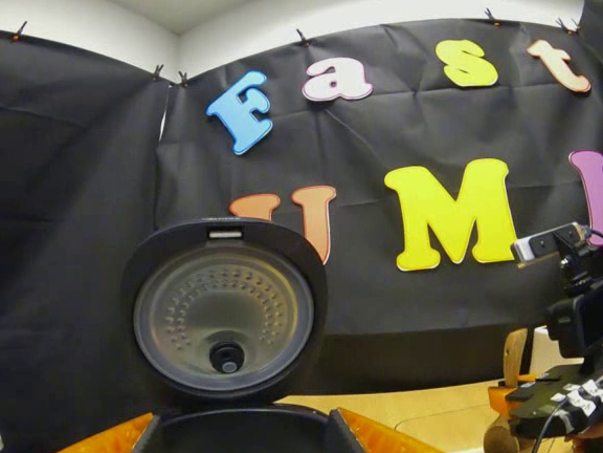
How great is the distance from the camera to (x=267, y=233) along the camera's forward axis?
0.963ft

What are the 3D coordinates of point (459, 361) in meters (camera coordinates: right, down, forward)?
(0.407, 0.353, 0.698)

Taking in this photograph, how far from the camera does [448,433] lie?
444 mm

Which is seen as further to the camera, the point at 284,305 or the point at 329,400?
the point at 329,400

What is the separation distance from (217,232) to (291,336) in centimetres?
15.6

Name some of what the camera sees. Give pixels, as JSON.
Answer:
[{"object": "spoon", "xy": [512, 354]}, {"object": "clear rice container", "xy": [433, 416]}]

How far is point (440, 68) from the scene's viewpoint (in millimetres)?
835

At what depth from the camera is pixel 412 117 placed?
0.848 m

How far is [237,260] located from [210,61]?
5.467 ft

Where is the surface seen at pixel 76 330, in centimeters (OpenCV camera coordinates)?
(-57.1, 28.8, 66.7)

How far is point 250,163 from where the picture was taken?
3.242 ft

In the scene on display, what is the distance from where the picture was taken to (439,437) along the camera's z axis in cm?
43.6

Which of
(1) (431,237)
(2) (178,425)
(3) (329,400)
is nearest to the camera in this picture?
(2) (178,425)

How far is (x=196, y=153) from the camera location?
1.040m

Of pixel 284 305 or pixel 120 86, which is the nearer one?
pixel 284 305

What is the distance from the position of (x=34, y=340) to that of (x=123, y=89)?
3.062ft

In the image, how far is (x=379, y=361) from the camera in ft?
2.443

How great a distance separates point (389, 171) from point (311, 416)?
704 mm
